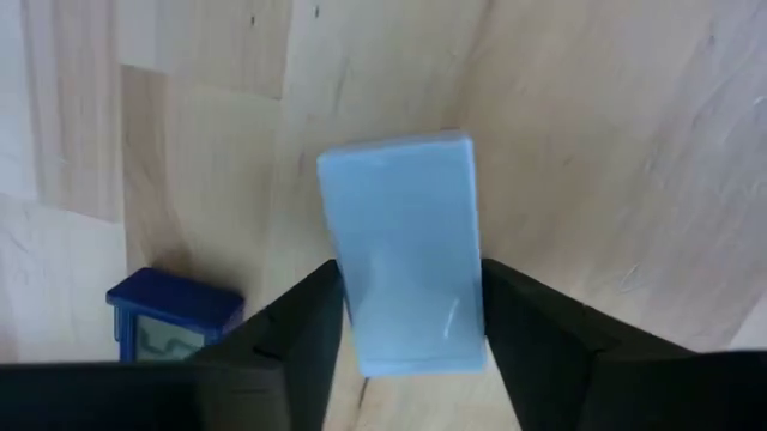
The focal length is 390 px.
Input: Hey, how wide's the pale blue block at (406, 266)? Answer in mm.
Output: approx. 34 millimetres
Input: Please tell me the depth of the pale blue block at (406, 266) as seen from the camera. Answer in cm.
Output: approx. 9 centimetres
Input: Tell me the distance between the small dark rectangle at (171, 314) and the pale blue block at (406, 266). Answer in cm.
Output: approx. 7 centimetres
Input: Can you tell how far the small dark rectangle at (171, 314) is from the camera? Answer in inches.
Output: approx. 4 inches
